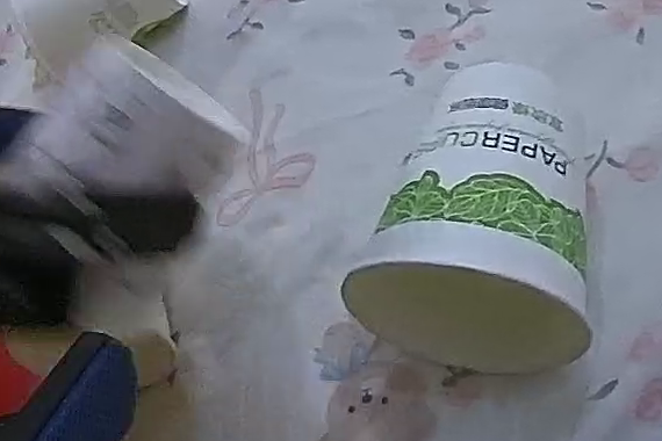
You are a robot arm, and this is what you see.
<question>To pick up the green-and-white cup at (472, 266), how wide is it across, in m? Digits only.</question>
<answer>0.060</answer>
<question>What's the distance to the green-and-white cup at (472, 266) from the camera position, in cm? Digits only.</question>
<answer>17.4</answer>
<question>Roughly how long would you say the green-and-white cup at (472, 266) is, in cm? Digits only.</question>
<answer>8.9</answer>
